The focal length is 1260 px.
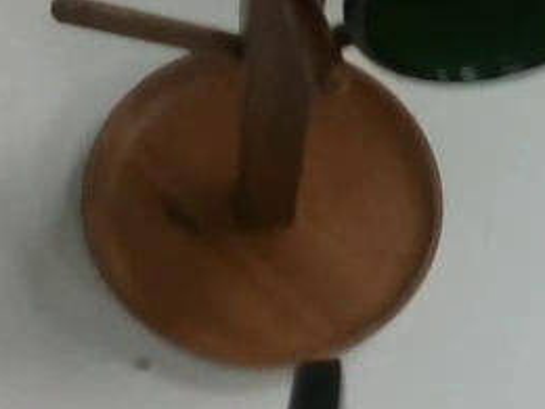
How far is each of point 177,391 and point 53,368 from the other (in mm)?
49

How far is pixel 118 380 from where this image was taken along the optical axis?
1.710 ft

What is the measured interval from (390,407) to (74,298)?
13.6 centimetres

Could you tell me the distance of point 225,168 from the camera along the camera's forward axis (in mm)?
543

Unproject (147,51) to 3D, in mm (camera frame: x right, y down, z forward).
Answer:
(-56, -69, 579)

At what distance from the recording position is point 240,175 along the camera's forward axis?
19.80 inches

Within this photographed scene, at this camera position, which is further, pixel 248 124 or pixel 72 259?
pixel 72 259

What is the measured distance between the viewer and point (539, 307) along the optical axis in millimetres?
538

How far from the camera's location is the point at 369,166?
544mm

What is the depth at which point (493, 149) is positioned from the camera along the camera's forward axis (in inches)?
22.28

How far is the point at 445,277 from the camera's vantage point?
0.54 metres

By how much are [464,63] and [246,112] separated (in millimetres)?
106

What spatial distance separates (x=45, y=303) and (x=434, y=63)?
0.768 ft

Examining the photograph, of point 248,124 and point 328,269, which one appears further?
point 328,269

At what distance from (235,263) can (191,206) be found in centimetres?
3.1

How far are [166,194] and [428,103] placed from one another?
12.7 centimetres

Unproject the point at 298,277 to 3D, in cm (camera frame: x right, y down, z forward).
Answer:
(1.1, 3.0, 52.6)

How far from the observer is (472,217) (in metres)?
0.55

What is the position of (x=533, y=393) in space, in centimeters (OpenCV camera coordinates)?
(10.8, 7.9, 52.4)

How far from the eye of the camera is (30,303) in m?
0.53
